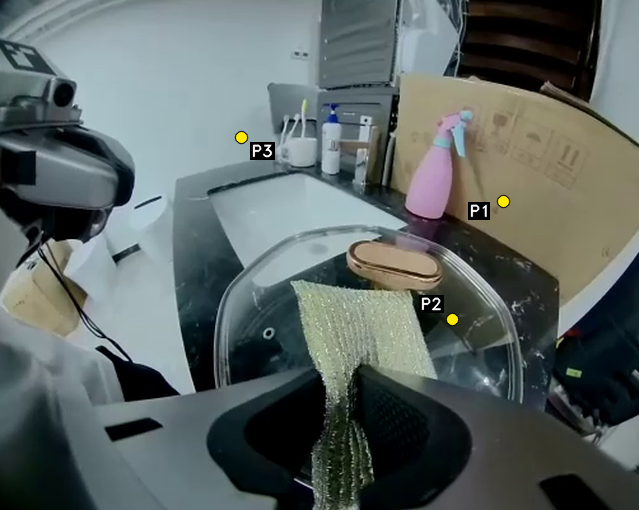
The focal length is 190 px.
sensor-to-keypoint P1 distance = 9.8 in
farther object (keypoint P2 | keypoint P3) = keypoint P3
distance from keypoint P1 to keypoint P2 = 10.6 in
